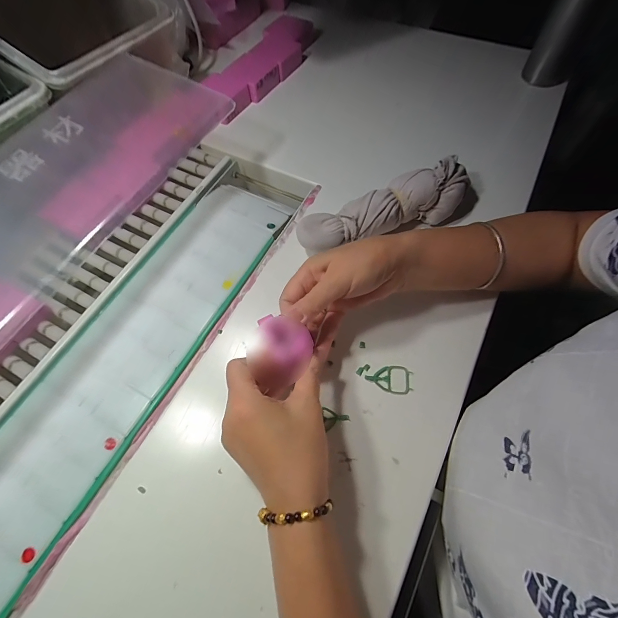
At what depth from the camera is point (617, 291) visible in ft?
0.932

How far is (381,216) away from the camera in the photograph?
0.358m

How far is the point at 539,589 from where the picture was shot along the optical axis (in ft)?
0.582

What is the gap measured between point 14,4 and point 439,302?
2.220 ft

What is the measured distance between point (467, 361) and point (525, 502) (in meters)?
0.135

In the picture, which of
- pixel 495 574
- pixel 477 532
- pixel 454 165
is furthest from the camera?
pixel 454 165

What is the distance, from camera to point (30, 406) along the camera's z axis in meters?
0.315

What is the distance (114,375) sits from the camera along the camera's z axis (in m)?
0.327

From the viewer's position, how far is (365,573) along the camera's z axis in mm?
258

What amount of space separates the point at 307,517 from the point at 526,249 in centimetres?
29.7

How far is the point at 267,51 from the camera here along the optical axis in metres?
0.555

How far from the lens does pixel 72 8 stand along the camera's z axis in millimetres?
450

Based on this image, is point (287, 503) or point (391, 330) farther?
point (391, 330)

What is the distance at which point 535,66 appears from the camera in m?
0.570

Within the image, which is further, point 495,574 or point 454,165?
point 454,165

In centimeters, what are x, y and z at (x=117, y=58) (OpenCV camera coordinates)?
(-23.1, -30.3, 38.9)

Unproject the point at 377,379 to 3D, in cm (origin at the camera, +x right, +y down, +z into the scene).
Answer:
(6.9, 7.0, 32.2)

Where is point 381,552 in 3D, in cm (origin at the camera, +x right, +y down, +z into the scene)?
(5.9, 19.9, 26.4)

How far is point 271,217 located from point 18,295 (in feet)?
1.025

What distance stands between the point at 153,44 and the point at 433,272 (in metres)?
0.474

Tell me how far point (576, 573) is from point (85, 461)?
36.7 cm

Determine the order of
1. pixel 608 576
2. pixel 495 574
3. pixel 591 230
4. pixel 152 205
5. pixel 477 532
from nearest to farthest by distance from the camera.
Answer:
pixel 608 576 → pixel 495 574 → pixel 477 532 → pixel 591 230 → pixel 152 205

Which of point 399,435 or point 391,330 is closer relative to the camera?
point 399,435
